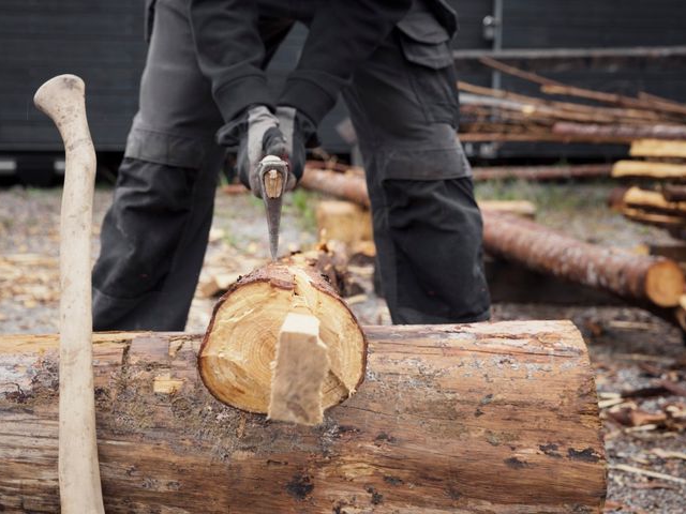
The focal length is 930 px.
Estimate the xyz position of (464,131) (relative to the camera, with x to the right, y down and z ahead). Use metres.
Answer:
(1.02, -1.05, 7.78)

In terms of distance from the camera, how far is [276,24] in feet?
9.40

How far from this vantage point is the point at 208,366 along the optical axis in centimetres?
169

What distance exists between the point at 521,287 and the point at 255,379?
3.18m

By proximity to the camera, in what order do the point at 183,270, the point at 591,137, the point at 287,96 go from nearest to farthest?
the point at 287,96 → the point at 183,270 → the point at 591,137

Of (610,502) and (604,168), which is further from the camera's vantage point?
(604,168)

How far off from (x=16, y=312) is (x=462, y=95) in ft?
14.5

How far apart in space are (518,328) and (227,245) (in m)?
4.30

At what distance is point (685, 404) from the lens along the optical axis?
330 cm

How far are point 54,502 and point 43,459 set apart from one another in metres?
0.09

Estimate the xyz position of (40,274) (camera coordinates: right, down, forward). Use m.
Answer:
(-1.72, 0.10, 5.25)

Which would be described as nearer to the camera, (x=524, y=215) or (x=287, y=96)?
(x=287, y=96)

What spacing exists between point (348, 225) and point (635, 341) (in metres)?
1.96

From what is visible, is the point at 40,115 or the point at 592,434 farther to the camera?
the point at 40,115

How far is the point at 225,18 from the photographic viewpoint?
2477mm

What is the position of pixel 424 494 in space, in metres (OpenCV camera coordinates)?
(0.16, 0.45, 1.77)

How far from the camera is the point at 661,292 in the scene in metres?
3.76

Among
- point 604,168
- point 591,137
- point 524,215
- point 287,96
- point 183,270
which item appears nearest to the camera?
point 287,96

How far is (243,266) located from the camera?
5.47 m

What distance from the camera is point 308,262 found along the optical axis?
2.19 metres

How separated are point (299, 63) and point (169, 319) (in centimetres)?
95

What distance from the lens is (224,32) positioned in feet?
8.11

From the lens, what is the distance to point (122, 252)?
283 cm
